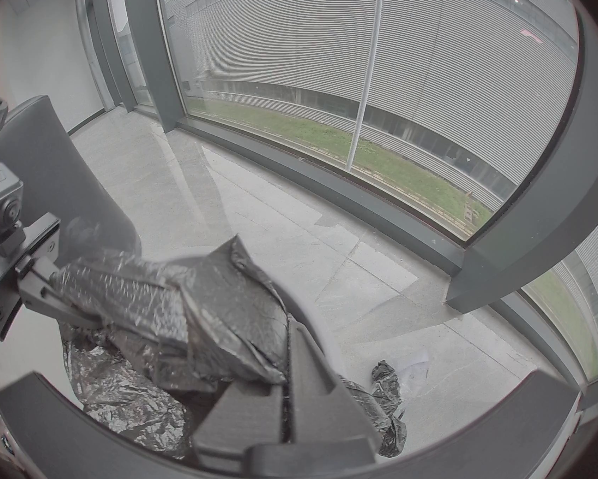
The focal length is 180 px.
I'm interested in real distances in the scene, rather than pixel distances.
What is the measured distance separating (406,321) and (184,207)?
0.656 m

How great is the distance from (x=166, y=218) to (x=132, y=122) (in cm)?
153.2

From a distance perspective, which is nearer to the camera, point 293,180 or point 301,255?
point 301,255

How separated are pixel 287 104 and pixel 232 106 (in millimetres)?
298

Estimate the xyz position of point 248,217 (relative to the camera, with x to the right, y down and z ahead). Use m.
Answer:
(-0.135, -0.059, 0.482)

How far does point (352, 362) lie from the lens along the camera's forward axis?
1.010 feet

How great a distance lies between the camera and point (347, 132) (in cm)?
43.1

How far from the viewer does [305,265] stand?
0.415 m

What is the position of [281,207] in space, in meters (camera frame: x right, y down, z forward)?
(-0.050, -0.088, 0.505)

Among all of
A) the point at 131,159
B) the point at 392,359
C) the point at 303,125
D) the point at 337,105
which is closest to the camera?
the point at 392,359

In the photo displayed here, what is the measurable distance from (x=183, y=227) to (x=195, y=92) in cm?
74.6

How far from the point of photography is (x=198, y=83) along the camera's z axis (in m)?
0.603

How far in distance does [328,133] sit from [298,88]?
154 mm

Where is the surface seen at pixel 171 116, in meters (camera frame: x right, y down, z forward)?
(-0.721, -0.697, 0.764)

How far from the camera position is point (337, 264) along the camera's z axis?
420 millimetres

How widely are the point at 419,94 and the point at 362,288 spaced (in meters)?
0.423

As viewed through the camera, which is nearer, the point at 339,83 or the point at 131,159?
the point at 339,83

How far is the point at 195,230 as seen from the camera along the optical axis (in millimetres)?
450

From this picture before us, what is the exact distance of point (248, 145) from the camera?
606 mm

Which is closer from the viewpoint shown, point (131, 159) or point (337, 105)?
point (337, 105)

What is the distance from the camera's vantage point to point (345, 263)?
421mm

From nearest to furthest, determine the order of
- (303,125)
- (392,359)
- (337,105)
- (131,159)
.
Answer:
(392,359) → (337,105) → (303,125) → (131,159)

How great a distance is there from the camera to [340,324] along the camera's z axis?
0.347 m
